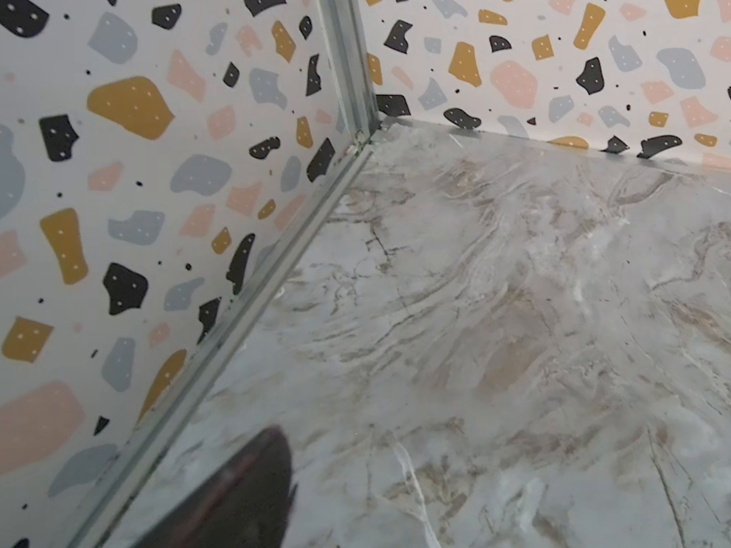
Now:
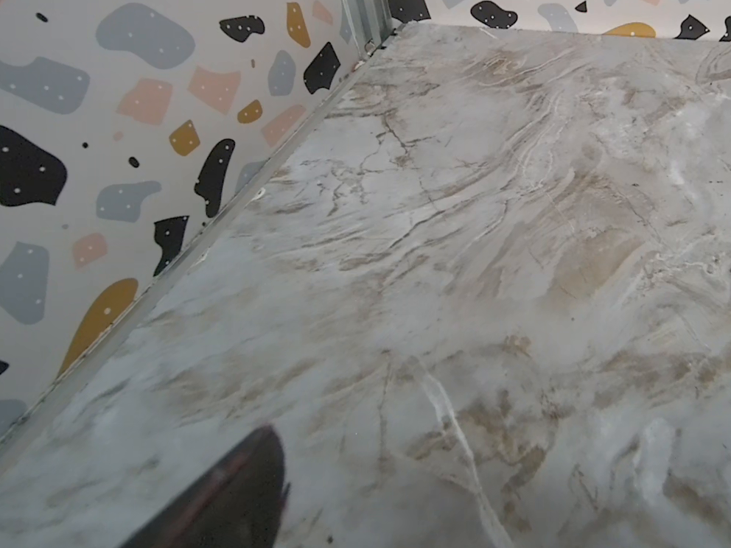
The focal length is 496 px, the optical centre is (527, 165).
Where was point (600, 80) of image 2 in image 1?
[537, 198]
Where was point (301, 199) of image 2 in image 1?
[311, 299]
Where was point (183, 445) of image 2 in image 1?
hidden
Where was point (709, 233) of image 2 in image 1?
[592, 343]
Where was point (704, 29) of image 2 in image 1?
[625, 146]
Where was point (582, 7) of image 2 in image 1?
[532, 121]
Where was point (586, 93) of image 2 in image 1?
[525, 210]
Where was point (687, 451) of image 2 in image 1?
[549, 498]
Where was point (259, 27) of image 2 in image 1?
[276, 144]
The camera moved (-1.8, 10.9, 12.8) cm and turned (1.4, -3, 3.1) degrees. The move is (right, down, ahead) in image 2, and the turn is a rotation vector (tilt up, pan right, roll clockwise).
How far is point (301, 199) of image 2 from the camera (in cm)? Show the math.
Same point in image 1: (311, 299)
Lens distortion: small, but non-square pixels can throw off triangulation
Depth by eye ≈ 30.8 cm
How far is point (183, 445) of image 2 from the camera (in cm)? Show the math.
Same point in image 1: hidden, so can't triangulate
Depth by eye ≈ 19.9 cm
